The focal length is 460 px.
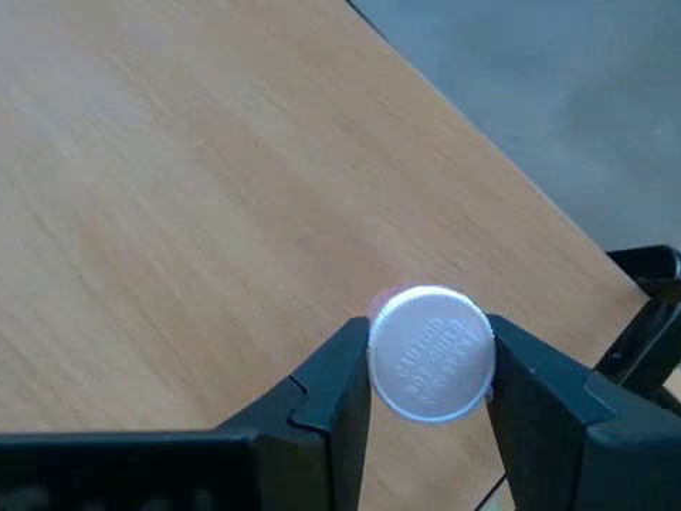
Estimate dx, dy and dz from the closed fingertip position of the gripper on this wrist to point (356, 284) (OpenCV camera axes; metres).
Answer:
(-0.015, -0.008, 0.061)

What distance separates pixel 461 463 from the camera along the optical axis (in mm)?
162

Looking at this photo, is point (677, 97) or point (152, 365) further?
point (677, 97)

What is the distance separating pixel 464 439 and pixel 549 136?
1205mm

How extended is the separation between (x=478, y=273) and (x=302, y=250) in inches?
2.60

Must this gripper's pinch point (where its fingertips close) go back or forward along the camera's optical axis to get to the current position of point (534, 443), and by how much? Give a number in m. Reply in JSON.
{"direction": "back", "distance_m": 0.035}

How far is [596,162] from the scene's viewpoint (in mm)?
1175

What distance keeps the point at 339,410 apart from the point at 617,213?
133.0 cm

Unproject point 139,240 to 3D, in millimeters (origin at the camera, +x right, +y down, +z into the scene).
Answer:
(-70, -5, 169)

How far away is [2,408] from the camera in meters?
0.163

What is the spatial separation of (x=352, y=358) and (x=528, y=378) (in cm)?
3.0

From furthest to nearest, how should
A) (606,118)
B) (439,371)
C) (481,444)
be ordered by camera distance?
(606,118), (481,444), (439,371)

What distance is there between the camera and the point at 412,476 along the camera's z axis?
0.161 metres

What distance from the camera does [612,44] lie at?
47.68 inches

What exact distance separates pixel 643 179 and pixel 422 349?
1.370m

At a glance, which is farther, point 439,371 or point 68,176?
point 68,176

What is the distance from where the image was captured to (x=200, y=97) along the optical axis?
174mm

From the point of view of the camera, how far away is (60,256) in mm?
168

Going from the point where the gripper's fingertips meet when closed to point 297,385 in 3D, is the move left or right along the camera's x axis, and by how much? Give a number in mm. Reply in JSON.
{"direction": "left", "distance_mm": 28}

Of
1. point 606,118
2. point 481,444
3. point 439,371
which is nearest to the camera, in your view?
point 439,371

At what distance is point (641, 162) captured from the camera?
1.178 meters

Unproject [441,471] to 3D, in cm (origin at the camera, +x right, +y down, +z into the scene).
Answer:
(3.6, 7.8, 16.1)

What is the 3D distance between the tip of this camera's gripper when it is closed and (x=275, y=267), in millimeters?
77

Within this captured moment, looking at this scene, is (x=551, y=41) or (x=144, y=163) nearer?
(x=144, y=163)

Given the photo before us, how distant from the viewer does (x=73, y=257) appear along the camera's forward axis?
16.8 centimetres

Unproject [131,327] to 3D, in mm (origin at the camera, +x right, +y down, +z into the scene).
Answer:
(-72, 25, 166)

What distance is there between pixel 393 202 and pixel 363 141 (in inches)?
1.01
